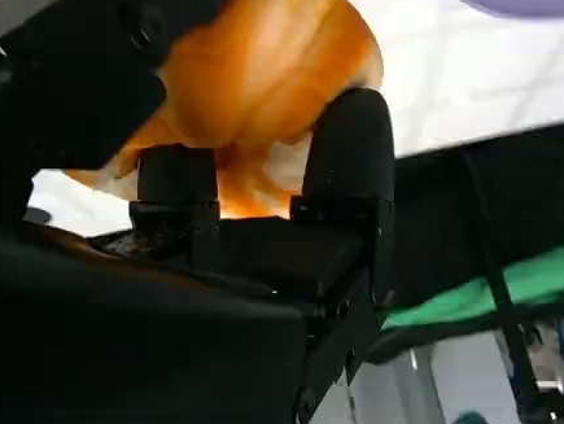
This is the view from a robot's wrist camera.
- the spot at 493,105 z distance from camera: 374 millimeters.
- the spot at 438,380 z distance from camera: 1650 millimeters.
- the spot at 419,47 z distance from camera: 282 millimeters.
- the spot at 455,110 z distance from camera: 371 millimeters.
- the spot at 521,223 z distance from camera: 753 millimeters.
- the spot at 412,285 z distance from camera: 778 millimeters.
